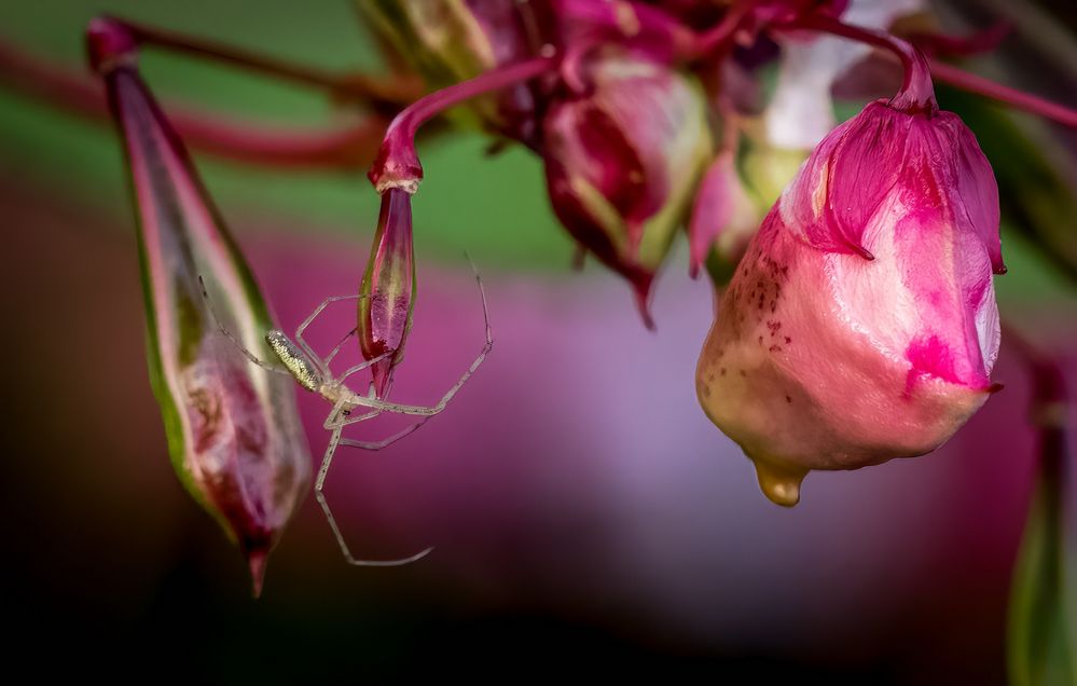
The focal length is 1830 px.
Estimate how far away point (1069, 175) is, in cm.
9.6
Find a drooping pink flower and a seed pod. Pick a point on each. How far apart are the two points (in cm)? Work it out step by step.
Drooping pink flower: at (861, 303), depth ≈ 6.6 cm
Seed pod: at (191, 339), depth ≈ 7.4 cm
Difference in the image plane ≈ 2.6 cm
Depth difference = 7.4 - 6.6 = 0.8 cm
Total distance = √(difference in the image plane² + depth difference²) = √(2.6² + 0.8²) = 2.7 cm
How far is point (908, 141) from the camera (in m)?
0.067
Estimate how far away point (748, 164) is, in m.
0.080
